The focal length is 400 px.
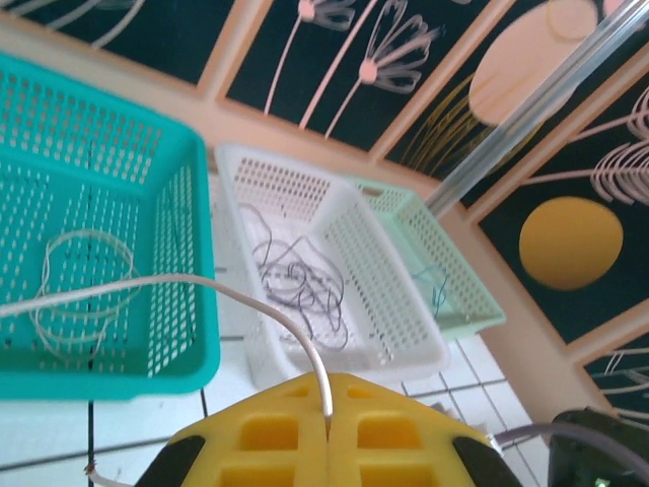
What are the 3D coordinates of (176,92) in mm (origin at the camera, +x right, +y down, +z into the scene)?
(-207, -217, 567)

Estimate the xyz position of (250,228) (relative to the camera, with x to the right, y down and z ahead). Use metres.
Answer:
(-0.107, -0.026, 0.604)

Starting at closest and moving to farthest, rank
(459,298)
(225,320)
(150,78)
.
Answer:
(225,320)
(150,78)
(459,298)

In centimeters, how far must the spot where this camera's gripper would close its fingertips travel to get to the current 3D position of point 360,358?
47.8

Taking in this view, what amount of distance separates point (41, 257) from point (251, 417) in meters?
0.42

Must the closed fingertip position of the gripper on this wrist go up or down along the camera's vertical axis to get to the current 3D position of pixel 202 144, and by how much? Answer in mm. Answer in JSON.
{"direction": "up", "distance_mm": 160}

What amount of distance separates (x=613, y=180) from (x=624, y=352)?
30.1cm

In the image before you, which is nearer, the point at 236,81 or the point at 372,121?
the point at 236,81

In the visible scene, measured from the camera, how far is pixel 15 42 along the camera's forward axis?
459mm

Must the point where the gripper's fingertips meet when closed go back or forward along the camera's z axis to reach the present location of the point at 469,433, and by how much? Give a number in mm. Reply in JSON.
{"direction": "back", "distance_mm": 29}

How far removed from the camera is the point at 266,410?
0.240 ft

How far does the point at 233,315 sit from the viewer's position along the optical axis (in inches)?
19.02

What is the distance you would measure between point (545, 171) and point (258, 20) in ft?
2.04

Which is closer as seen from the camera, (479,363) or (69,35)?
(69,35)

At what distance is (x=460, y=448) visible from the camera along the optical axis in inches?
2.38

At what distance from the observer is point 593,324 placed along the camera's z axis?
70.7cm

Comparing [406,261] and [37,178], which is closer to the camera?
[37,178]

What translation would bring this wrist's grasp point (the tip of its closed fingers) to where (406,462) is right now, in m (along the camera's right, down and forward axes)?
(0.011, -0.002, -0.035)

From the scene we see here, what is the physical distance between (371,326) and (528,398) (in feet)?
1.35

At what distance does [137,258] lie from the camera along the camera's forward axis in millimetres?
457

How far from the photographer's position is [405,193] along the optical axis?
86.8cm

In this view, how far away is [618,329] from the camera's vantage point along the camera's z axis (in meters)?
0.68

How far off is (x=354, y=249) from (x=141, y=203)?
311 millimetres

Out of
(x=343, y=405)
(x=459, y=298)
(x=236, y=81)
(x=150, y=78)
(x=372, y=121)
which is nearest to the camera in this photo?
(x=343, y=405)

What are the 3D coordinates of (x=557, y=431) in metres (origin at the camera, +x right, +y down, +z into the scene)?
(0.173, 0.137, 0.293)

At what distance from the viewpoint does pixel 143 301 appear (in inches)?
16.67

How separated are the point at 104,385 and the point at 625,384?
773 millimetres
